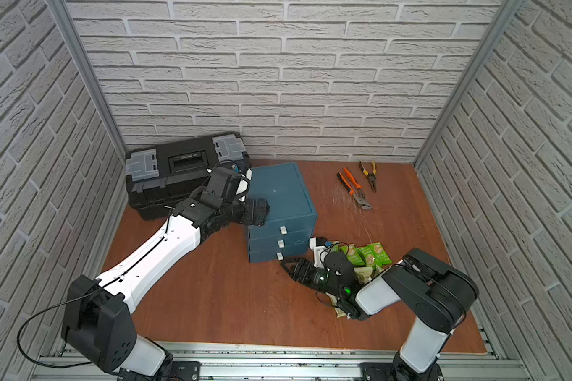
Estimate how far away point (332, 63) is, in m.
0.952
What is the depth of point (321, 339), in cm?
82.1
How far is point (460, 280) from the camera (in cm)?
50.9
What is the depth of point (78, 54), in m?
0.900
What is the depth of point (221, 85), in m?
1.013
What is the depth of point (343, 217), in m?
1.074
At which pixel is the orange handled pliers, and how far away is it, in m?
(354, 188), 1.149 m
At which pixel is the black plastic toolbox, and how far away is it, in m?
(158, 179), 0.942 m
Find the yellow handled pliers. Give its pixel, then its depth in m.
(372, 180), 1.170 m
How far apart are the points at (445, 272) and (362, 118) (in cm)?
72.3
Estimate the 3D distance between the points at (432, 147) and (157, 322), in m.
1.132
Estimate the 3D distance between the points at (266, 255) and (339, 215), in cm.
32.6
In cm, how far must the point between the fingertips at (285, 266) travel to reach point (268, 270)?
5.6
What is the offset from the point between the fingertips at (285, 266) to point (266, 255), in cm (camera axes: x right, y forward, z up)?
-5.8, 0.1, 3.3
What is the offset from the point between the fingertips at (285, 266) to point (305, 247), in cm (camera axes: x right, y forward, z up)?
5.6, -2.4, 6.3
